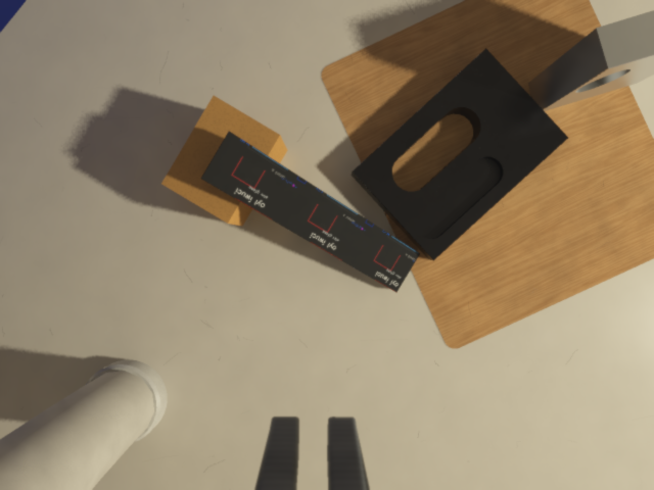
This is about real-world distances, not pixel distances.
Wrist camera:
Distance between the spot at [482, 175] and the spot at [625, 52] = 0.15 metres
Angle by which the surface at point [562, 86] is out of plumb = 0°
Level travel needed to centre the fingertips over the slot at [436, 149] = 0.19 metres
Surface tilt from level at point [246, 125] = 0°
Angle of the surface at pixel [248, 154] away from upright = 71°
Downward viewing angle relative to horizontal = 89°
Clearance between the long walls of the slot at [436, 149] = 0.04 metres
